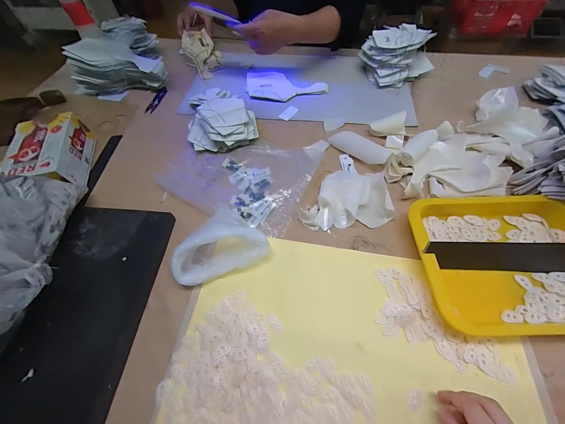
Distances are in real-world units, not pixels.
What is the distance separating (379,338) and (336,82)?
1.926 ft

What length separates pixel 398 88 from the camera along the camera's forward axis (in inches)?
23.53

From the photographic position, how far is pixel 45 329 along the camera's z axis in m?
0.32

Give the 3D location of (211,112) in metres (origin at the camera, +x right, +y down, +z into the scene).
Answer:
(-0.150, -0.211, 0.507)

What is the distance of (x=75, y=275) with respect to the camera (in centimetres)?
35.6

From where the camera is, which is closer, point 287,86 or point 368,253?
point 368,253

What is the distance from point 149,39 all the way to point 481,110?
33.13 inches

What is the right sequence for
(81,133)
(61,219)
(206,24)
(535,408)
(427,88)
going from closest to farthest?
(535,408) → (61,219) → (81,133) → (427,88) → (206,24)

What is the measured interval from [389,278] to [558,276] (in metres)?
0.23

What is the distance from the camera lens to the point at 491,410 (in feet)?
0.76

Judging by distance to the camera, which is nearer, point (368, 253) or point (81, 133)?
point (368, 253)

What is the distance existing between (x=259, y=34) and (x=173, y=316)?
576 millimetres

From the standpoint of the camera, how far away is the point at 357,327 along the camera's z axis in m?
0.33

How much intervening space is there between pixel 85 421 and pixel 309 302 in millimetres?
291

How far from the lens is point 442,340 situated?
1.023 ft

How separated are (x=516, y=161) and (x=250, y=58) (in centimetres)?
67.9

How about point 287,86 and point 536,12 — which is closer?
point 287,86

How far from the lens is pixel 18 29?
1.65m

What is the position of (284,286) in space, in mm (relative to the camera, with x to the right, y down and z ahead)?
(4, 111, 355)

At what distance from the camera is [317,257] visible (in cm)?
37.3

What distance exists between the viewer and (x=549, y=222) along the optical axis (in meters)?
0.38

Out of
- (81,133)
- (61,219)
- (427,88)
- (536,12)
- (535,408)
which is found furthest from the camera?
(536,12)

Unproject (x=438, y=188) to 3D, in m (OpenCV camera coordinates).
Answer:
(0.276, -0.041, 0.422)
